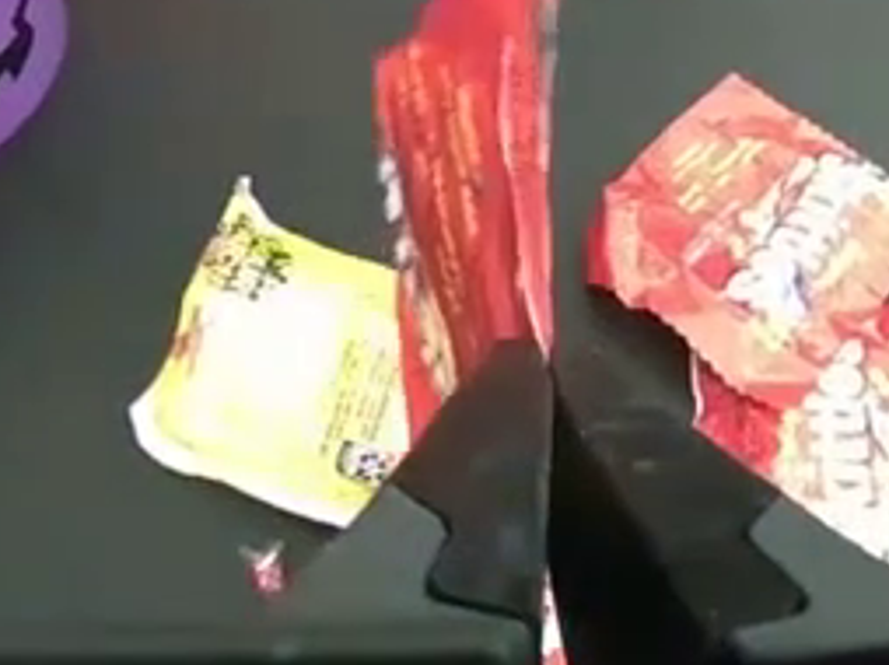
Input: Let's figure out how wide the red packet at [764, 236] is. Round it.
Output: about 7 cm
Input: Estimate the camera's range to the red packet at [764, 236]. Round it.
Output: about 29 cm
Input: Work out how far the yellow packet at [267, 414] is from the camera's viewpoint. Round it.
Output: about 27 cm
